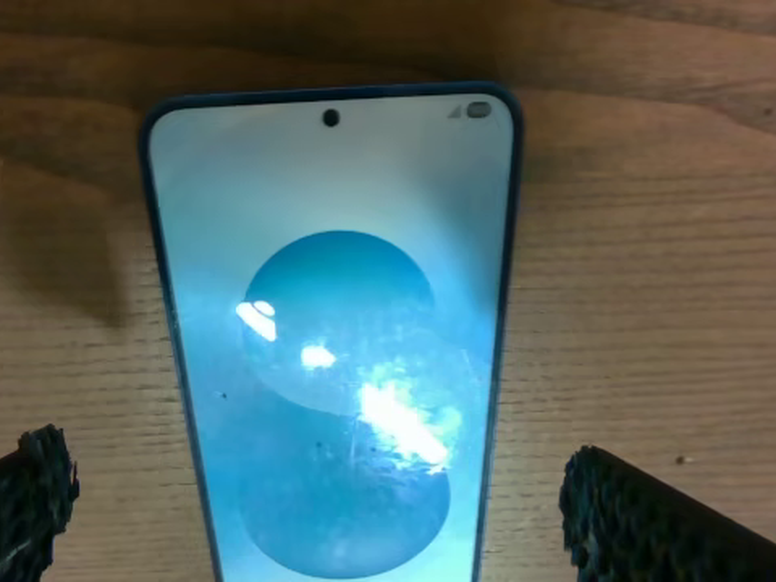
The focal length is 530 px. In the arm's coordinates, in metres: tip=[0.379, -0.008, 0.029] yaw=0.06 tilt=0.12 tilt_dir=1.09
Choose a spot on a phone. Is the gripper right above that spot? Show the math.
Phone: at (333, 193)
Spot straight below the gripper: (306, 390)
Error right in the image: about 0.006 m
Error up in the image: about 0.047 m
Image right, in the arm's axes = (cos(yaw), sin(yaw)) = (cos(0.06), sin(0.06)) = (0.998, 0.060)
Image up, in the arm's axes = (-sin(yaw), cos(yaw)) = (-0.060, 0.998)
Move = error right * image right + error up * image up = 0.006 * (0.998, 0.060) + 0.047 * (-0.060, 0.998) = (0.003, 0.047) m
Target = tip + move = (0.379, -0.008) + (0.003, 0.047) = (0.382, 0.039) m
Length of the move = sqrt(0.003^2 + 0.047^2) = 0.047 m
Lined up (within 0.02 m)? 0.047 >= 0.02, so no
